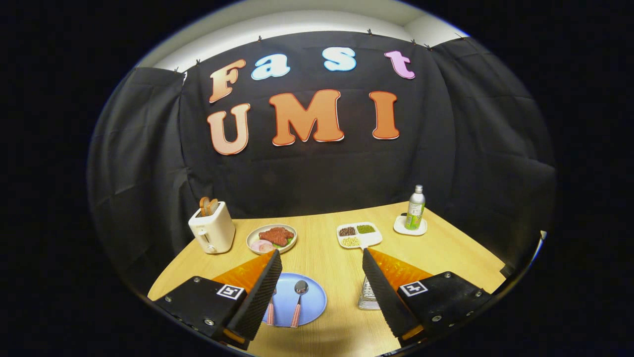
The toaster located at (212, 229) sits 43.4 centimetres from the camera.
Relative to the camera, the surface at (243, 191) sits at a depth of 83.2 centimetres.
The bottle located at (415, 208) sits 47.5 centimetres from the camera.
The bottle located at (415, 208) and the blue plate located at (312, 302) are 44.8 centimetres apart.
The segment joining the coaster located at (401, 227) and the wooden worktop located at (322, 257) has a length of 31.8 centimetres.
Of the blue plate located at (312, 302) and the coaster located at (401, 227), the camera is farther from the coaster.
